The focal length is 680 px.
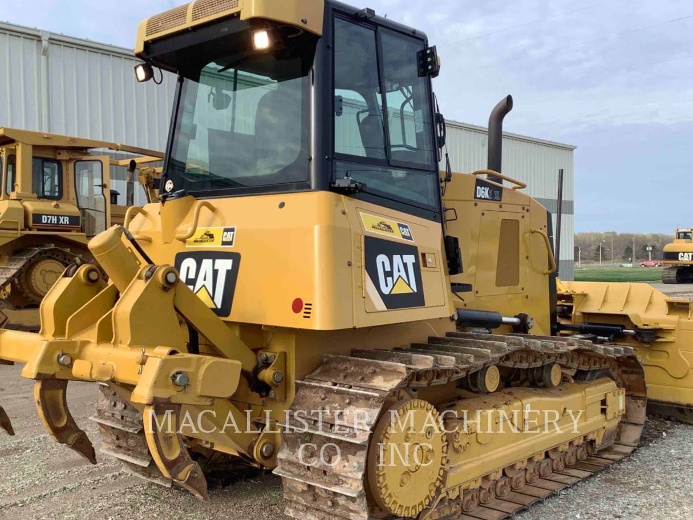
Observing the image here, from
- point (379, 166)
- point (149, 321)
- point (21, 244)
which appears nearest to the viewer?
point (149, 321)

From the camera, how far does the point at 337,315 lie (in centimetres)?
341

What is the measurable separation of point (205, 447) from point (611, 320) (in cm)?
434

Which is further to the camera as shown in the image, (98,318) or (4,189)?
(4,189)

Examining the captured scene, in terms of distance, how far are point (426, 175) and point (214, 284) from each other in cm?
154

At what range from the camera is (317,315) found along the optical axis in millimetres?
3391

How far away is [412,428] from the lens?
359cm

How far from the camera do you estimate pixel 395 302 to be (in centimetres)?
382

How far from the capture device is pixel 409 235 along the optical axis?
161 inches

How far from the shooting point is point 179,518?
4261 millimetres

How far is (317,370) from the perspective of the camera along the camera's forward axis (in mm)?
3827

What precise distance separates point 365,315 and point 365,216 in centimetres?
56

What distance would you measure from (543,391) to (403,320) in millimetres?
1706

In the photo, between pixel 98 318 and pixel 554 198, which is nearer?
pixel 98 318

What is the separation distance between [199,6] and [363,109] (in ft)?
3.61

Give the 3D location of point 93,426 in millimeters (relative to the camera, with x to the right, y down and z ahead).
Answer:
(-2444, 1603, 6524)

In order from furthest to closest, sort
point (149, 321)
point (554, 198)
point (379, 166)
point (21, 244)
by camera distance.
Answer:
point (554, 198)
point (21, 244)
point (379, 166)
point (149, 321)

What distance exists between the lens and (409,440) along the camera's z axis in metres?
3.57

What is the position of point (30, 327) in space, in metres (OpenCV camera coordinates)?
(-5.18, 1.12, 11.14)

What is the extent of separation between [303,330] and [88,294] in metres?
1.30

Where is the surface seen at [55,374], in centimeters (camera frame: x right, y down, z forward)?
(-146, 57, 339)

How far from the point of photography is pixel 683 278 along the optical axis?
109 feet
